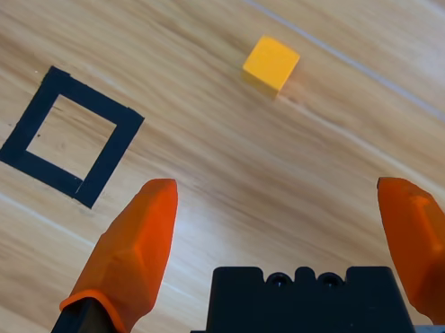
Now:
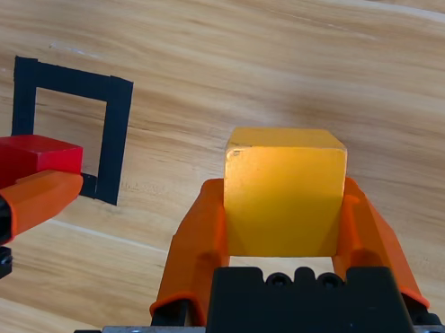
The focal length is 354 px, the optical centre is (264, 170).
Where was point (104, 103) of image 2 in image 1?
[114, 125]
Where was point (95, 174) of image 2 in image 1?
[82, 178]
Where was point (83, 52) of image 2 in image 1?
[112, 83]
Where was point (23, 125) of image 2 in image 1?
[33, 118]
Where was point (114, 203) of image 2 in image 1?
[90, 206]
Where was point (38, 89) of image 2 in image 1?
[60, 96]
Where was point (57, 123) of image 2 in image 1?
[65, 127]
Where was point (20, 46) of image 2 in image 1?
[59, 60]
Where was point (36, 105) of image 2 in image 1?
[52, 107]
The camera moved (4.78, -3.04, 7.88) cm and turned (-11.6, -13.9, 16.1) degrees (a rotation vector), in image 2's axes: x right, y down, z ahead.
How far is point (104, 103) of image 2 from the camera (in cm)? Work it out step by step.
Same point in image 1: (114, 125)
Lens distortion: small
With the camera's turn undone = (114, 125) rotated by (11.6, 13.9, -16.1) degrees = (187, 87)
Shift in x = 187 - 104 = 83 px
Pixels from centre = 187 - 264 = -77 px
Depth = (focal length · move right - pixels from centre · move ahead) / shift = (354 · 4.78 - (-77) · 7.88) / 83 = (1692.12 - (-606.76)) / 83 = 2298.88 / 83 = 27.7 cm
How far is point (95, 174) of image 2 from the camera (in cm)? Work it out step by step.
Same point in image 1: (82, 178)
Lens distortion: small
With the camera's turn undone = (82, 178) rotated by (11.6, 13.9, -16.1) degrees = (178, 144)
Shift in x = 178 - 95 = 83 px
Pixels from centre = 178 - 264 = -86 px
Depth = (focal length · move right - pixels from centre · move ahead) / shift = (354 · 4.78 - (-86) · 7.88) / 83 = (1692.12 - (-677.68)) / 83 = 2369.8 / 83 = 28.6 cm
